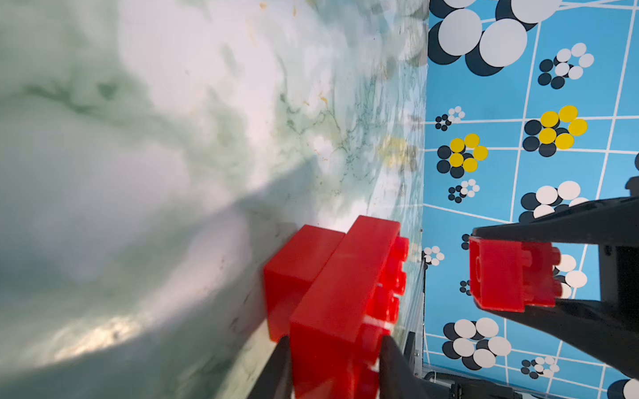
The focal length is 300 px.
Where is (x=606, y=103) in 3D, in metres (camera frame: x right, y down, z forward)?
(0.500, -0.157, 0.491)

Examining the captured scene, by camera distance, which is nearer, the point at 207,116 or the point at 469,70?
the point at 207,116

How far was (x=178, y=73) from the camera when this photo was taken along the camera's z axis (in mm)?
70

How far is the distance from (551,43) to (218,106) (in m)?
0.651

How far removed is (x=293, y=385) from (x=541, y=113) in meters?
0.644

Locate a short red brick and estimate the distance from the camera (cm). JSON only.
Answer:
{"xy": [502, 275], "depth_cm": 14.6}

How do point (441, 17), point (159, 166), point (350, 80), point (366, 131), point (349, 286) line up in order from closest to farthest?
point (159, 166), point (349, 286), point (350, 80), point (366, 131), point (441, 17)

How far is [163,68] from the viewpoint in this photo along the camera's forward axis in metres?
0.066

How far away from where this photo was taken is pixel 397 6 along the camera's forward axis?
0.274 m

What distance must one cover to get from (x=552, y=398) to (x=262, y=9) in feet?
3.070

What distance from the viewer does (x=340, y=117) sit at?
0.163 m

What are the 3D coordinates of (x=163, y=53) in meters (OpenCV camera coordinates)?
(-0.034, -0.031, 0.066)

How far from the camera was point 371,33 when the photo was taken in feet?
0.674

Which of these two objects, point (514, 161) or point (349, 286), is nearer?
point (349, 286)

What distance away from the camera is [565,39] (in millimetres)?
491

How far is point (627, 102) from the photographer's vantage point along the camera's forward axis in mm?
480

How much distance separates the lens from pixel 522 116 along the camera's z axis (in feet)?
1.791

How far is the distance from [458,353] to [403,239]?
765 mm
